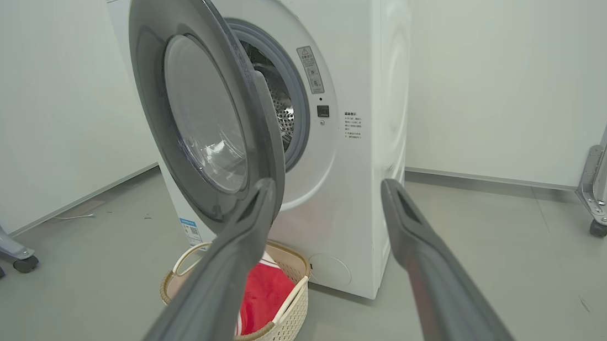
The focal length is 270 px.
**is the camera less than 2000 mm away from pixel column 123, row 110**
Yes

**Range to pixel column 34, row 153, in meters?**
Roughly 1.007 m from the viewpoint.

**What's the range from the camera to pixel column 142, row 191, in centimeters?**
Pixel column 142, row 191 sits about 132.0 cm away.

